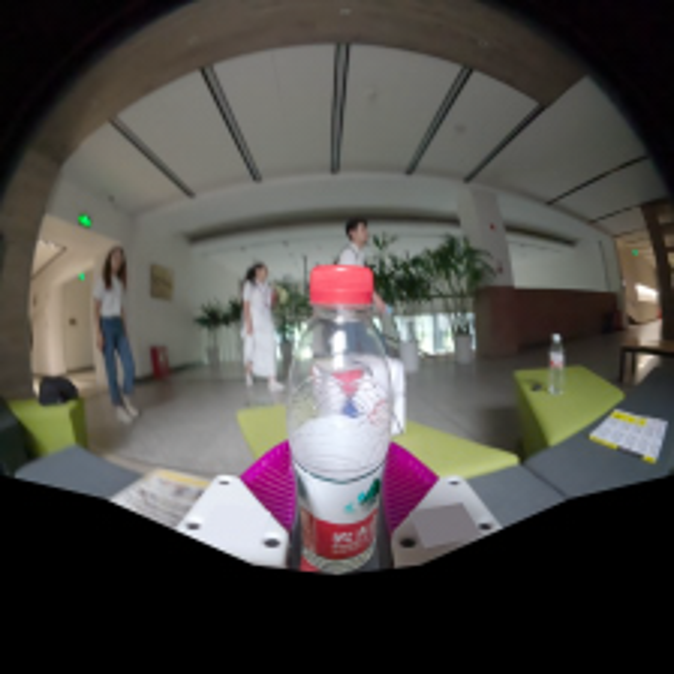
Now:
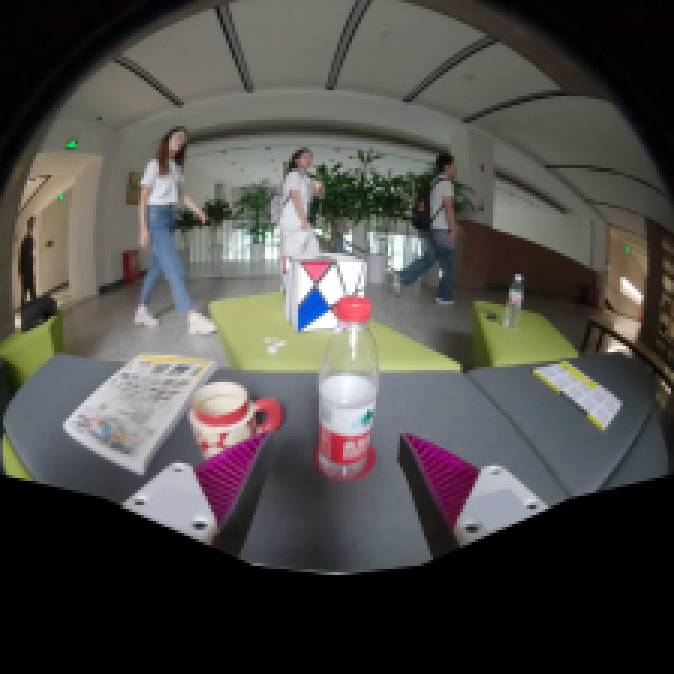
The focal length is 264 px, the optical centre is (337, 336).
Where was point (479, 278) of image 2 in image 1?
[511, 343]
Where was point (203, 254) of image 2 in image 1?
[233, 353]
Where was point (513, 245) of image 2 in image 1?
[536, 299]
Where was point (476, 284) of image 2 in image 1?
[509, 350]
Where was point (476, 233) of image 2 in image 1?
[500, 297]
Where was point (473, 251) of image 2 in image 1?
[500, 317]
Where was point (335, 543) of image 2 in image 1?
out of view
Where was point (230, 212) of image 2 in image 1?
hidden
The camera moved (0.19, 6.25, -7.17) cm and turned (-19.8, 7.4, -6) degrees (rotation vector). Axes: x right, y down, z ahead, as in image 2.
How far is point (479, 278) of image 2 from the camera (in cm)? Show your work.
Match in image 1: (511, 343)
Lens distortion: too large to triangulate
Estimated depth: about 408.4 cm
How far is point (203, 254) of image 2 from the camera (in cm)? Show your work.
Match in image 1: (233, 353)
Lens distortion: too large to triangulate
Estimated depth: about 565.5 cm
